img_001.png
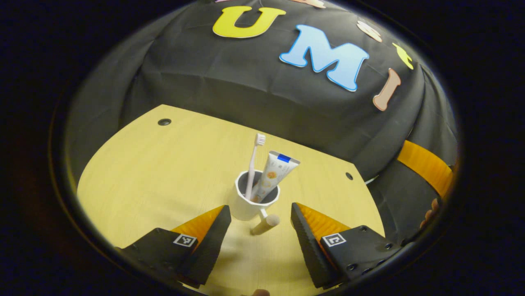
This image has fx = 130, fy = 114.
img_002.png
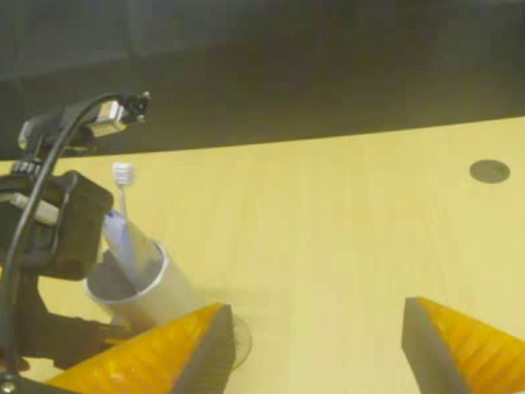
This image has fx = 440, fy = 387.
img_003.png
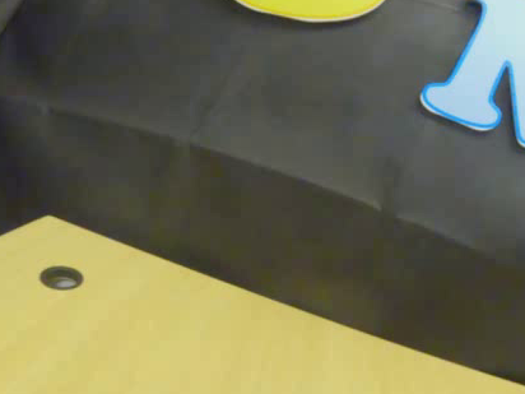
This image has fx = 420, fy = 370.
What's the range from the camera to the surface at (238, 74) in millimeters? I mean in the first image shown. roughly 484 millimetres
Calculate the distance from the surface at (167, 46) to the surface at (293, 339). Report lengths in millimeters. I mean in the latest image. roughly 557 millimetres
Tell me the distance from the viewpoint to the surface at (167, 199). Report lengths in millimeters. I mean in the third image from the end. roughly 233 millimetres
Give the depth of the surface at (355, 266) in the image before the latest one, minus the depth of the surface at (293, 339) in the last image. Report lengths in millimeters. -101 millimetres
